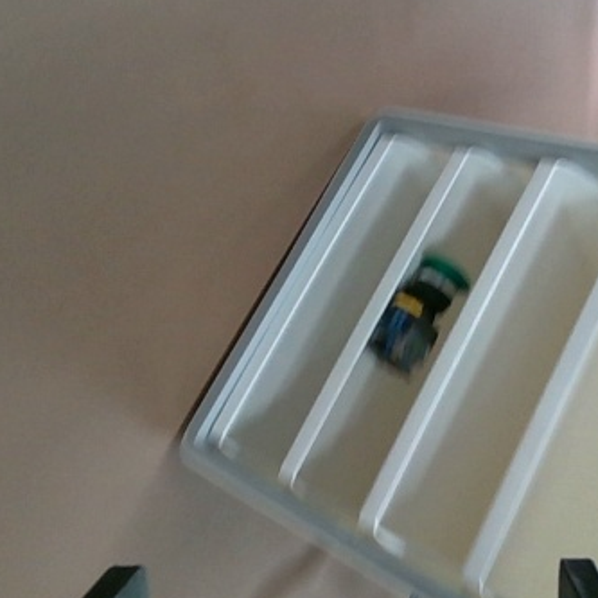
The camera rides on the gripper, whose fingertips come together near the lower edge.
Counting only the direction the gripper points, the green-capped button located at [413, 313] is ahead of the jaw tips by 28.6 cm.
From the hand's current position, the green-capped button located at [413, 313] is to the right.
